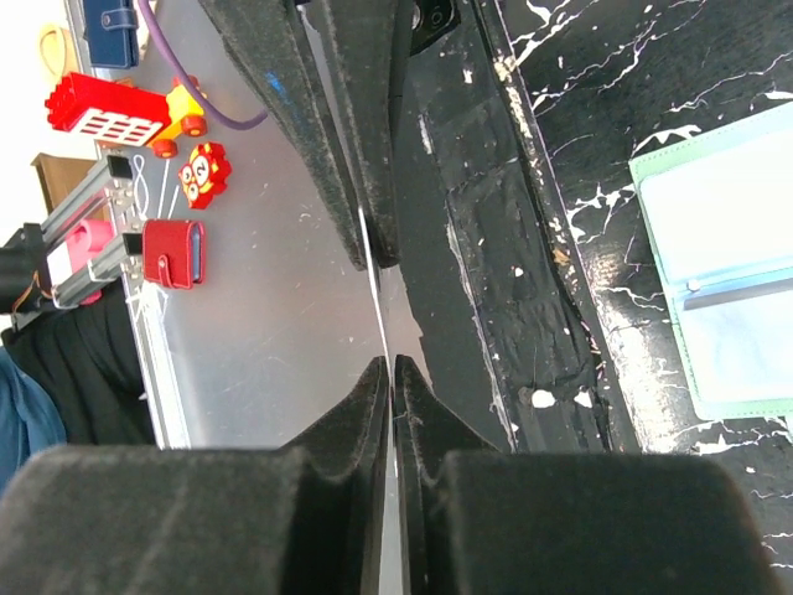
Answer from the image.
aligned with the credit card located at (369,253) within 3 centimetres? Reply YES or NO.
NO
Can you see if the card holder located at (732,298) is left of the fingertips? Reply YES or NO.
NO
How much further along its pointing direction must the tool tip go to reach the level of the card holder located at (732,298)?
9.0 centimetres
